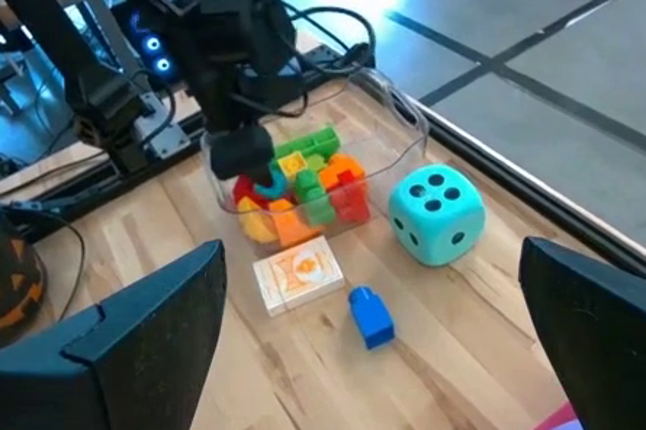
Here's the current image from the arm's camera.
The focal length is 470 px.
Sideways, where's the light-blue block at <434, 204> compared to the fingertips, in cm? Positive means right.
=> 8.8
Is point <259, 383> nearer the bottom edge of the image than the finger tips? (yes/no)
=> Yes.
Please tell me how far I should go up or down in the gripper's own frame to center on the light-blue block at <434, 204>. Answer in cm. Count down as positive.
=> 13.9
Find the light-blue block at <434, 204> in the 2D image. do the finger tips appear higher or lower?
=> Lower.
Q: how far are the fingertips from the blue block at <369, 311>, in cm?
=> 38.4
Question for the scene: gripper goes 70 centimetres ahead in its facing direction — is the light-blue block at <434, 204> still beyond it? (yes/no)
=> No.
